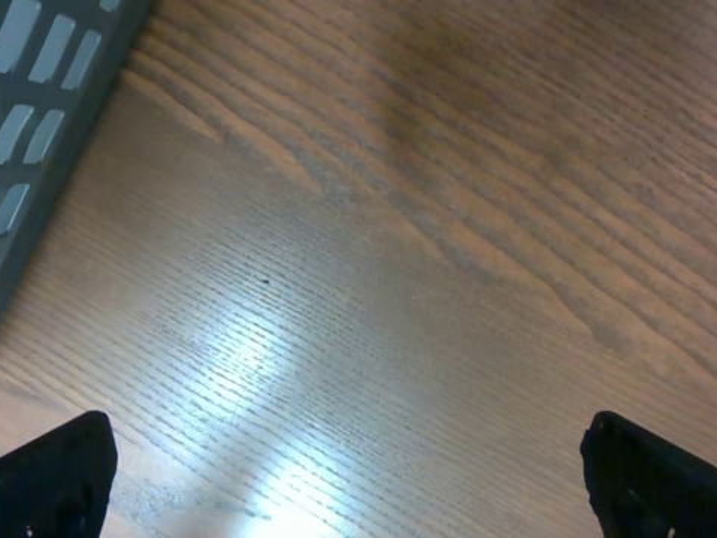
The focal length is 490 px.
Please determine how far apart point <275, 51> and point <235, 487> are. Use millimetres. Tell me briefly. About 246 millimetres apart.
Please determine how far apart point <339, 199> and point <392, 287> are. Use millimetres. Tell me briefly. About 55 millimetres apart.
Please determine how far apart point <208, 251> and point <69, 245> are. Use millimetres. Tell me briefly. About 80 millimetres apart.
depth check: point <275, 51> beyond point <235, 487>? No
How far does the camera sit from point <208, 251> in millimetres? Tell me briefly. 263 millimetres.
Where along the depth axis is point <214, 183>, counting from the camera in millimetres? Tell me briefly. The depth is 256 millimetres.
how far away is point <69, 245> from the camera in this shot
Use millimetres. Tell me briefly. Depth: 265 millimetres.
